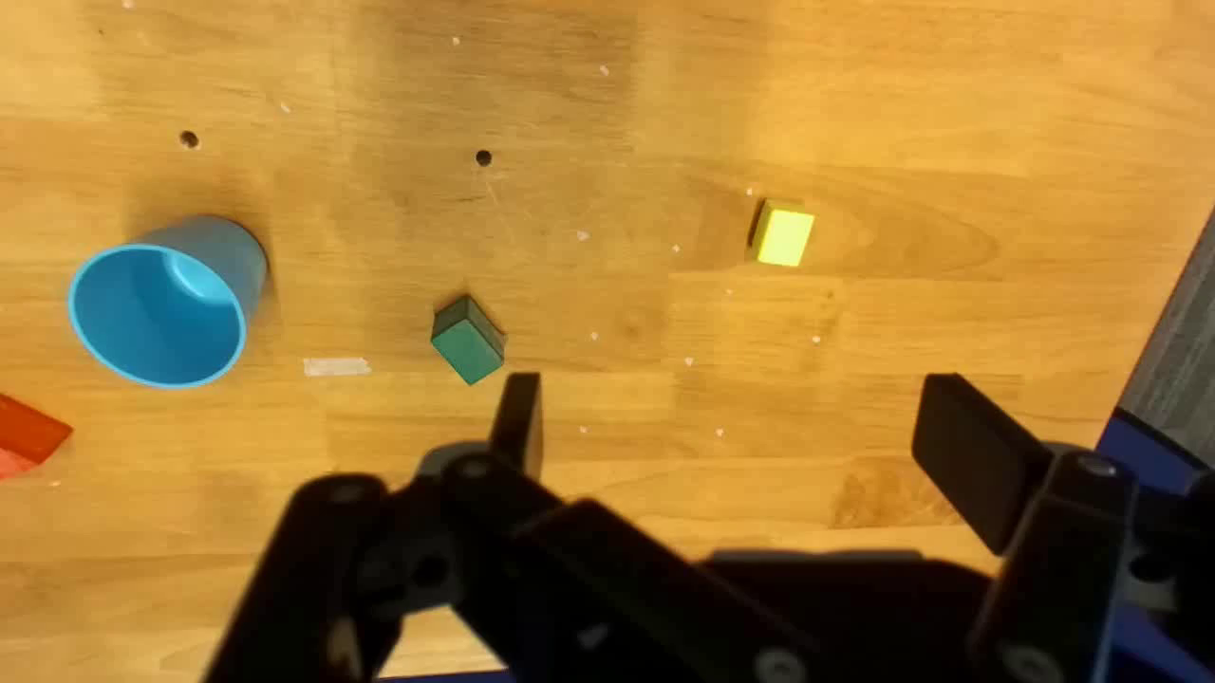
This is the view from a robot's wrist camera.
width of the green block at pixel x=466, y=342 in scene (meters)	0.052
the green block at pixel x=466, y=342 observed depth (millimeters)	420
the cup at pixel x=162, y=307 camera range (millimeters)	387
